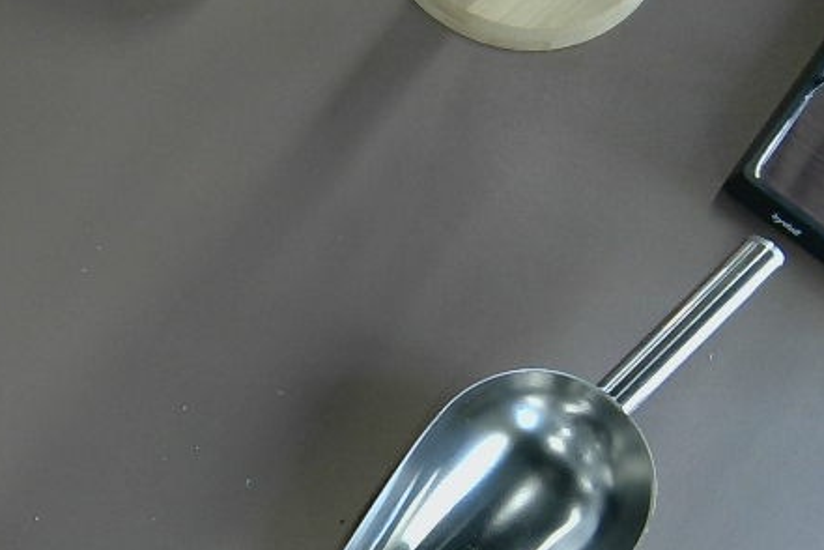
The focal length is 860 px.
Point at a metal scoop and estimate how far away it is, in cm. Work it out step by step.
Location: (518, 502)
Opposite edges: (497, 375), (645, 524)
Apparent span = √((645 − 497)² + (524 − 375)²) = 210 px
True span ≈ 8.5 cm
Depth = focal length × true span ÷ apparent span = 860 × 8.5 ÷ 210 = 34.8 cm
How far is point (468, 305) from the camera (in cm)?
40.2
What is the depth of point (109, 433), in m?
0.383
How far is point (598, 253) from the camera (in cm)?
41.0
